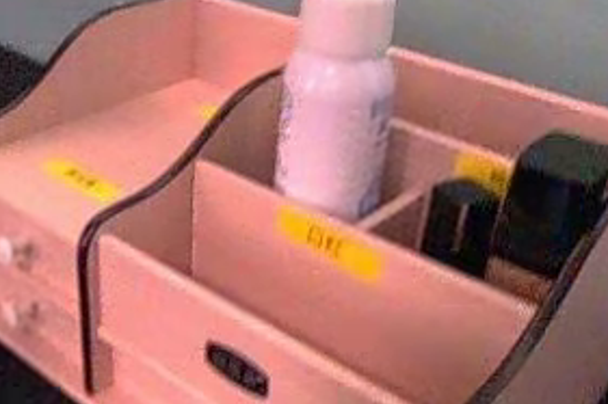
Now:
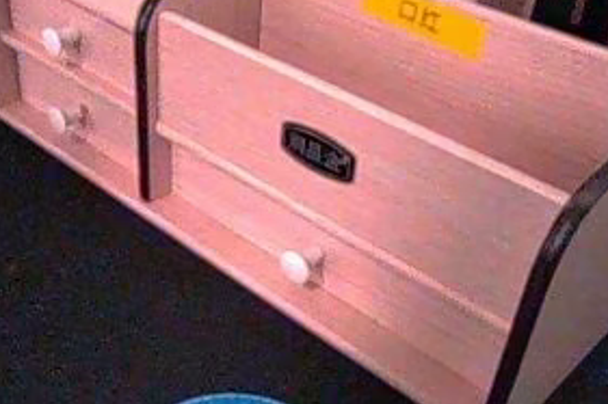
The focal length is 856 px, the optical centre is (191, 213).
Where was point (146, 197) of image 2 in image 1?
[89, 390]
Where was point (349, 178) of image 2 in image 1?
[264, 394]
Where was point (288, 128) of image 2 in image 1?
[212, 346]
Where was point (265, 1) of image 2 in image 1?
[194, 217]
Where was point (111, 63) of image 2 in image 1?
[58, 271]
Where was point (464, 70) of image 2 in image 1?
[364, 290]
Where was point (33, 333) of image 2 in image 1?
out of view
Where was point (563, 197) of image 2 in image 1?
out of view
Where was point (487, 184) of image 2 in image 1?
out of view
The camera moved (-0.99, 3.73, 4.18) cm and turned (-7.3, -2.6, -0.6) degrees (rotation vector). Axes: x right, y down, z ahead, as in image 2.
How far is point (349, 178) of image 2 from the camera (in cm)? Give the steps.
Match in image 1: (264, 394)
Lens distortion: small
Corrected for the turn = (264, 394) rotated by (7.3, 2.6, 0.6) degrees = (300, 284)
Shift in y = 284 − 178 = 106 px
Pixels from centre = 284 − 213 = 71 px
Depth = (focal length × move down − pixels from centre × move ahead) / shift = (856 × 3.73 − 71 × 4.18) / 106 = (3192.88 − 296.78) / 106 = 2896.1 / 106 = 27.3 cm
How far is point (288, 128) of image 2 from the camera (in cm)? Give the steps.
Match in image 1: (212, 346)
Lens distortion: small
Corrected for the turn = (212, 346) rotated by (7.3, 2.6, 0.6) degrees = (250, 236)
Shift in y = 236 − 128 = 108 px
Pixels from centre = 236 − 213 = 23 px
Depth = (focal length × move down − pixels from centre × move ahead) / shift = (856 × 3.73 − 23 × 4.18) / 108 = (3192.88 − 96.14) / 108 = 3096.74 / 108 = 28.7 cm
